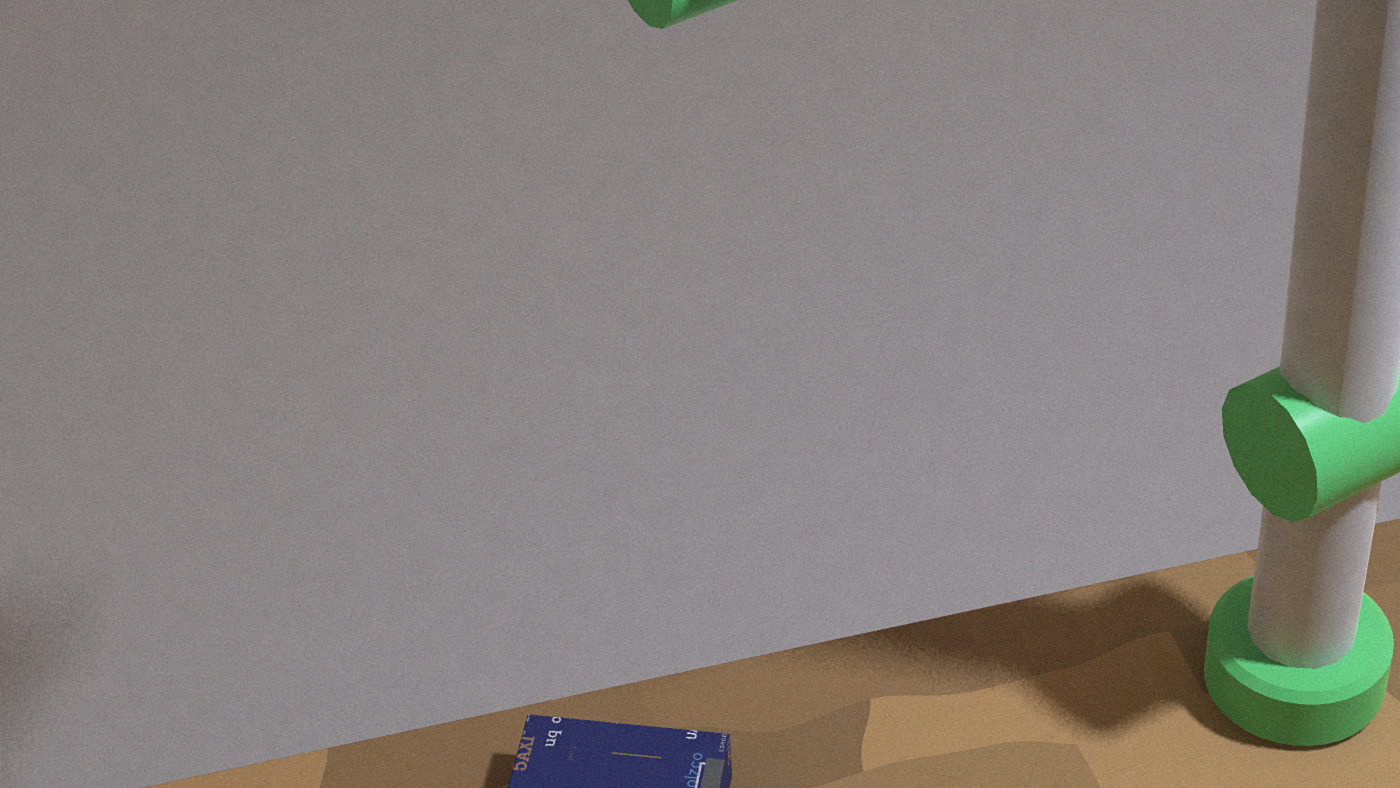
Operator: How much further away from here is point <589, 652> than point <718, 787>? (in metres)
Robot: 1.2 metres
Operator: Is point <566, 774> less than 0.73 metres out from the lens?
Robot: no
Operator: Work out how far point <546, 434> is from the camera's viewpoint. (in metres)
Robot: 2.6 metres
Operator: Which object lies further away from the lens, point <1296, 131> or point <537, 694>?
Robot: point <1296, 131>
